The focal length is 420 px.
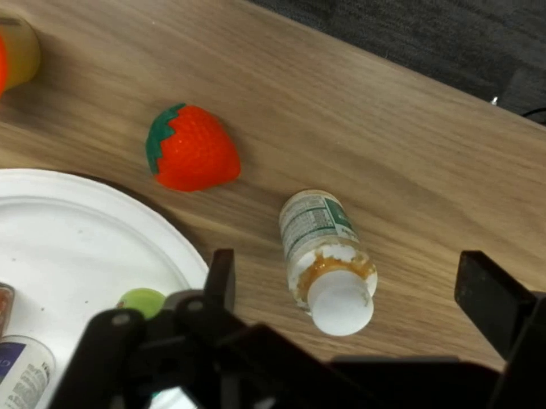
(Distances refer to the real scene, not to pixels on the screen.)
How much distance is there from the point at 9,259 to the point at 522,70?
153.7 centimetres

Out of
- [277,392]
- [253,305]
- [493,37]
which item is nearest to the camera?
[277,392]

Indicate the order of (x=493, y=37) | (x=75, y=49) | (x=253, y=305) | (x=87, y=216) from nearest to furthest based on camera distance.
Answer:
(x=75, y=49)
(x=87, y=216)
(x=253, y=305)
(x=493, y=37)

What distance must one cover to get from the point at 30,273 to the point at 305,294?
0.186m

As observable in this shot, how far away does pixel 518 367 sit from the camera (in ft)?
0.277

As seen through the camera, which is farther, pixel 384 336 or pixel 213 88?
pixel 384 336

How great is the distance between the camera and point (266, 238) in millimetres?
270

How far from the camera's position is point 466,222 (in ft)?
0.899

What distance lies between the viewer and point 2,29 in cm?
17.9

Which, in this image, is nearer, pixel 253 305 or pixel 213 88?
pixel 213 88

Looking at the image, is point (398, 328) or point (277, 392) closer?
point (277, 392)

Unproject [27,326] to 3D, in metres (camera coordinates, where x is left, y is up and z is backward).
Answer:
(0.168, -0.084, -0.283)

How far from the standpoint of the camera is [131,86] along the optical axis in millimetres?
228

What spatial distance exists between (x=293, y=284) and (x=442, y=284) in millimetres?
147

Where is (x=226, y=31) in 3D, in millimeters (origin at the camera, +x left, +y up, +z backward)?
(25, 92, -221)

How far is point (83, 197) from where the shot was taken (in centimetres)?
23.1

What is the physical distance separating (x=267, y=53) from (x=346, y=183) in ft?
0.297

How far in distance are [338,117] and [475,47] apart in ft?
4.284

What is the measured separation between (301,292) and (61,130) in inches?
6.38

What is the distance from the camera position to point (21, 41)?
7.61 inches

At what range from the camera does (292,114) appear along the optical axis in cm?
24.0

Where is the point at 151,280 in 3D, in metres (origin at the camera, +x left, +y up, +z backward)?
(0.080, -0.050, -0.274)

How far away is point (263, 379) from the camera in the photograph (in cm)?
8.2
